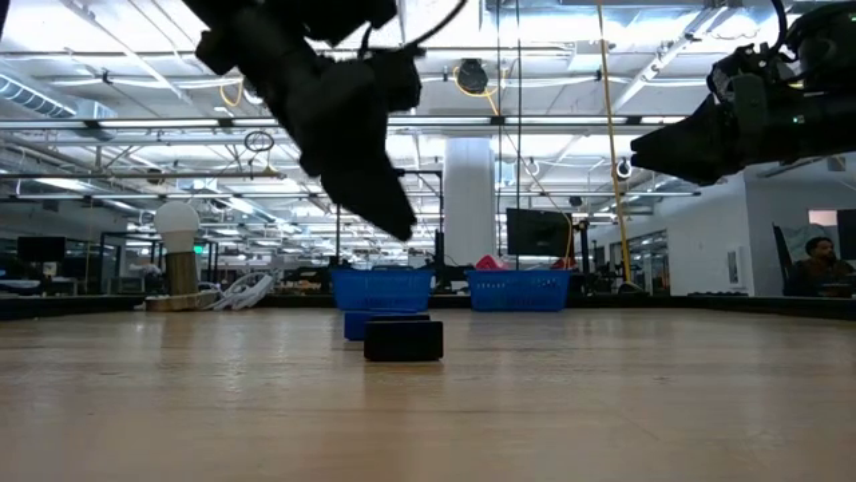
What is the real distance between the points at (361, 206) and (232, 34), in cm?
16.0
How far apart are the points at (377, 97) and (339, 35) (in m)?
0.104
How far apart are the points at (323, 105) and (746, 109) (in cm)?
33.9
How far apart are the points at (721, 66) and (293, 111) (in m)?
0.418
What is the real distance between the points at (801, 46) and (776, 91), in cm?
6.0
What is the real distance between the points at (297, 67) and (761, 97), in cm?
36.7
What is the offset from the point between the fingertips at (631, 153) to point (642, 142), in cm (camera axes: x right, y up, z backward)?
-0.4, 0.5, 3.1
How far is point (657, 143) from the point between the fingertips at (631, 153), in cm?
4.1
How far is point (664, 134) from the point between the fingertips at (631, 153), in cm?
4.6
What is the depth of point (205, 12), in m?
0.344
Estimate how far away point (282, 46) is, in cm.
32.1
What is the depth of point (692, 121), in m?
0.415
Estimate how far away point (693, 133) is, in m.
0.419
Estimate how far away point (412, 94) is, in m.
0.355
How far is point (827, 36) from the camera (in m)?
0.396
